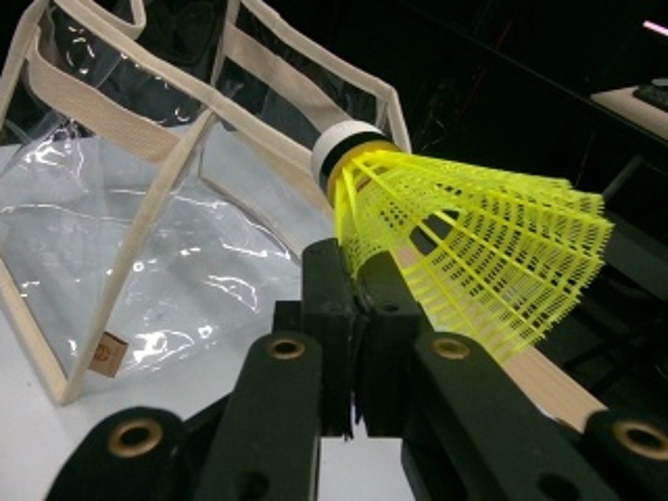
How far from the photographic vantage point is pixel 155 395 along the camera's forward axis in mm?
304

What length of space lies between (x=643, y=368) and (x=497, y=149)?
3.365 ft

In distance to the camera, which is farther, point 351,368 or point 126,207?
point 126,207

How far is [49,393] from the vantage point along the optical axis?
28.2 centimetres

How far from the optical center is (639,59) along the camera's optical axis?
1267mm

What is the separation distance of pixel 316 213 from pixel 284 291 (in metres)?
0.138

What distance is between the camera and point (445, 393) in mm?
63

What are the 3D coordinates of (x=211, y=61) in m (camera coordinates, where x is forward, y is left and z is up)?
(0.410, 0.113, 0.174)

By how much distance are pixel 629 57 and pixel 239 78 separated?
4.091 ft

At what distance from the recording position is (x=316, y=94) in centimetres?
36.5

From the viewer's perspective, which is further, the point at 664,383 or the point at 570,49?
the point at 570,49

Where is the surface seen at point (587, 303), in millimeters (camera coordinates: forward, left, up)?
(1710, -920, -194)

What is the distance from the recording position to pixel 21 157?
0.352m

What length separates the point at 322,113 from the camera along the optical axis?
0.357 meters

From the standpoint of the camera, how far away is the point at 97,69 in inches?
12.11

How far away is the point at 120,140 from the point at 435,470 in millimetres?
271
